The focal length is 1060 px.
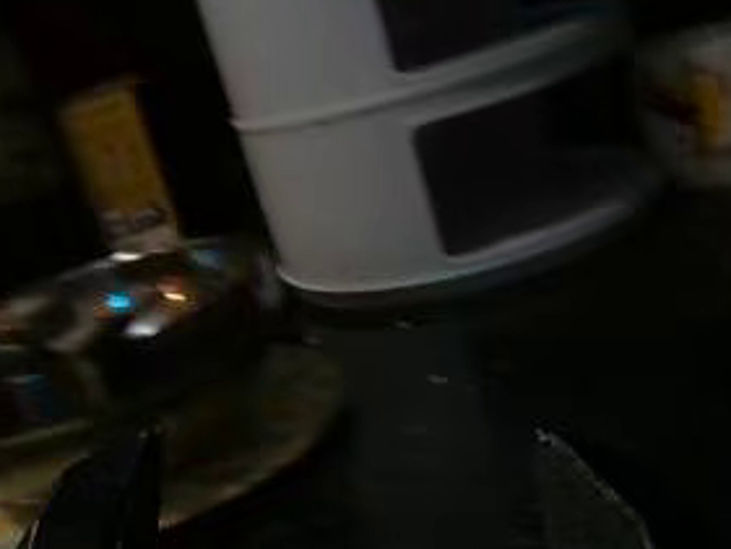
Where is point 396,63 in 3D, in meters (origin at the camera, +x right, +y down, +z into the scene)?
(0.015, -0.105, 0.532)

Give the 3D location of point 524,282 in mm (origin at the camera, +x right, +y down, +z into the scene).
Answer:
(78, 3, 539)

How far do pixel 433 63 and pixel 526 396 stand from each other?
20.4 cm

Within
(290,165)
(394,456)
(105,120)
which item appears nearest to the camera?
(394,456)

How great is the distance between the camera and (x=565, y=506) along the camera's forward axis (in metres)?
0.106

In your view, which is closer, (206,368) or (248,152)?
(206,368)

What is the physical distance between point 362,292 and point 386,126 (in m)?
0.092

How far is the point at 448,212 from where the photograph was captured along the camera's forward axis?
0.558 m

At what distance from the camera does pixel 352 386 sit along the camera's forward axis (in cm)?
45.7

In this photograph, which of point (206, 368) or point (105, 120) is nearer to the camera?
point (206, 368)

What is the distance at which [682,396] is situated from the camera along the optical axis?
0.368 meters

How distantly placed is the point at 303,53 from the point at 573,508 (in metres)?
0.471

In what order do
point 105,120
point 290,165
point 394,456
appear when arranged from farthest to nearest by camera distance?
point 105,120, point 290,165, point 394,456

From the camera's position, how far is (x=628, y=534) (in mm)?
91

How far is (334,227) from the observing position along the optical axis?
1.889 ft

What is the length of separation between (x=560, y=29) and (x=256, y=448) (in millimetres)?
275

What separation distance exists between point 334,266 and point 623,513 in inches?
19.45

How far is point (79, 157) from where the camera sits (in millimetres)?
840

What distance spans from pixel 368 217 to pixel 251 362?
0.165 m

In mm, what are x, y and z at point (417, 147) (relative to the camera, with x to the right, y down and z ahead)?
(25, -65, 542)

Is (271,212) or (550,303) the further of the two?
(271,212)

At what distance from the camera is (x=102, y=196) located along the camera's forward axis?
0.847 m

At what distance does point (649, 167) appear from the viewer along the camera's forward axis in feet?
1.999
